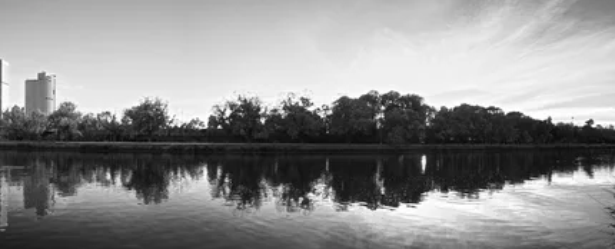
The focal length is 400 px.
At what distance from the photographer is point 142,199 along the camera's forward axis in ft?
79.1

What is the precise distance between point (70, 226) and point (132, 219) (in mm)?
2675

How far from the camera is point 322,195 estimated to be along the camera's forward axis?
2801 cm

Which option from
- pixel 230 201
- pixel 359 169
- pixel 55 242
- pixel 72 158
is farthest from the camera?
pixel 72 158

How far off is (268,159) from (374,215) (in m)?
49.5

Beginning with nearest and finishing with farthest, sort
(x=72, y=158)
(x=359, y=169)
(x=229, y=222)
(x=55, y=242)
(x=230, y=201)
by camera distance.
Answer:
(x=55, y=242)
(x=229, y=222)
(x=230, y=201)
(x=359, y=169)
(x=72, y=158)

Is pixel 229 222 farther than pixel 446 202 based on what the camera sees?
No

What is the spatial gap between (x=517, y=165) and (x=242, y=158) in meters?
46.0

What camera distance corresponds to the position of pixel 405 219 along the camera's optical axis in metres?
20.4

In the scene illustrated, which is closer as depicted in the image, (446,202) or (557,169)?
(446,202)

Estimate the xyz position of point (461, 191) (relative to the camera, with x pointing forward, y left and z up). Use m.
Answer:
(32.71, -11.97, -5.30)

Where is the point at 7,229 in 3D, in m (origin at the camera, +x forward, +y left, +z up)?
(15.53, 12.58, -4.42)

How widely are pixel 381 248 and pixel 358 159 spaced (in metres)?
59.4

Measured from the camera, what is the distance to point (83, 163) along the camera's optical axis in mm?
53393

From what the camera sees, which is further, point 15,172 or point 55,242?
point 15,172

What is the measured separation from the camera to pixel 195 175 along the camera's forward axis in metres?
40.4

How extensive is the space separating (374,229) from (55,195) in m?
20.5

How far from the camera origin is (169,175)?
39848 millimetres

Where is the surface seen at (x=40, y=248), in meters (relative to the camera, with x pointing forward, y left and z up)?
(13.28, 9.51, -4.42)

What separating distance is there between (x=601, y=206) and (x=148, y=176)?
3572 centimetres

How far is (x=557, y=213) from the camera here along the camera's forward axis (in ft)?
78.1

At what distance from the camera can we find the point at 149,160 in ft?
204

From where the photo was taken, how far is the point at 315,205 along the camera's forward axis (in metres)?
23.8
